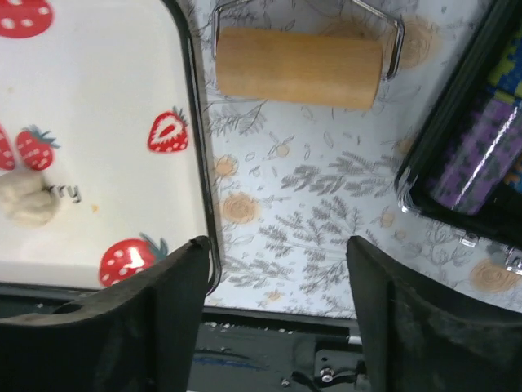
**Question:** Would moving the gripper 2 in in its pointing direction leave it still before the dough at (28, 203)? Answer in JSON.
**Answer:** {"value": true}

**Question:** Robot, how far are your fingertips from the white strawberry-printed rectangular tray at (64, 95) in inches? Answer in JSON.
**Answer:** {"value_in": 8.6}

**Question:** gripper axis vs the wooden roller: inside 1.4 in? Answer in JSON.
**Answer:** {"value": true}

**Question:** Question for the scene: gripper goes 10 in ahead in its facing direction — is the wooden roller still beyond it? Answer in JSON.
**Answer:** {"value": false}

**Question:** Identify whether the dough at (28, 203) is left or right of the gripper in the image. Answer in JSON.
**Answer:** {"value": "left"}

